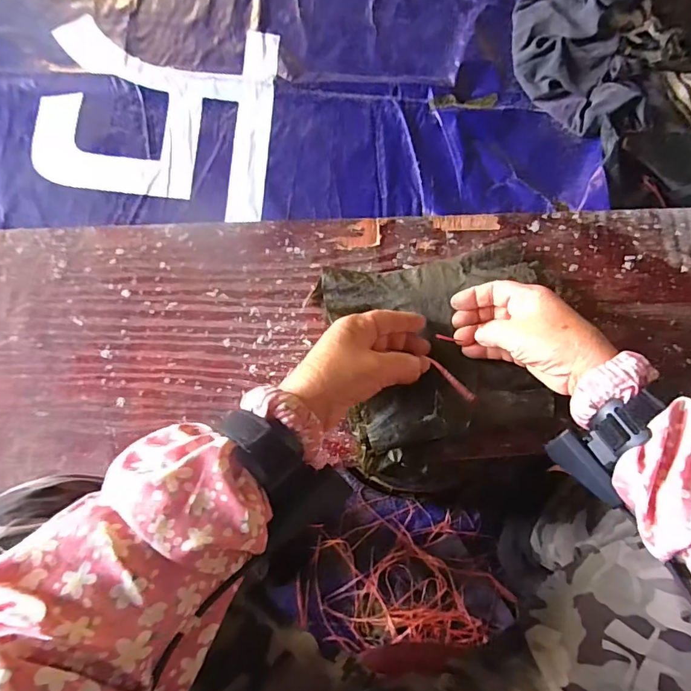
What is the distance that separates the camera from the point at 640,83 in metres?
0.85

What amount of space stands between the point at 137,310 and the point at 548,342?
1.232ft

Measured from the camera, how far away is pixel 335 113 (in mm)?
932

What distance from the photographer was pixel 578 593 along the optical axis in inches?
13.98

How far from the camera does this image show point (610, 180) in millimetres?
785

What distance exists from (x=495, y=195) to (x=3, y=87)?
0.92m

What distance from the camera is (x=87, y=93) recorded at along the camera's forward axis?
0.97m

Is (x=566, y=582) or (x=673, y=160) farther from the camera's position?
(x=673, y=160)

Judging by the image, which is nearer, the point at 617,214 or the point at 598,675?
the point at 598,675

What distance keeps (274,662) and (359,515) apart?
1.267ft

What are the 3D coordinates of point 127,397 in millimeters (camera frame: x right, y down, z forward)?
(-192, 52, 448)

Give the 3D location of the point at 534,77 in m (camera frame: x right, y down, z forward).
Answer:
(0.382, -0.522, 0.898)

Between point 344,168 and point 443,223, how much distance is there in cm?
48.1

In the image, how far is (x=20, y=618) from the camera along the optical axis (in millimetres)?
231

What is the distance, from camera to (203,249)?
0.49 meters

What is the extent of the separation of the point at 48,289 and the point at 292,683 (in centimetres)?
41.6

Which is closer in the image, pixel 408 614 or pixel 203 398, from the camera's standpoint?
pixel 203 398

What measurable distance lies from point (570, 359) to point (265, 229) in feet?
1.06

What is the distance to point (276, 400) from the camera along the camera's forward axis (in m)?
0.31

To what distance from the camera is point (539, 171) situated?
0.86m

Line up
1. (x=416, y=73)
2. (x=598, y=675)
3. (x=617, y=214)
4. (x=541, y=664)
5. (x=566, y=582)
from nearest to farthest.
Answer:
(x=598, y=675) < (x=541, y=664) < (x=566, y=582) < (x=617, y=214) < (x=416, y=73)

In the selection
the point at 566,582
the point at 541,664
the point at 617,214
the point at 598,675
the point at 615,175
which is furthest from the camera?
the point at 615,175

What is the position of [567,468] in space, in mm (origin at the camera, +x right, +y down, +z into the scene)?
(179, 99, 328)
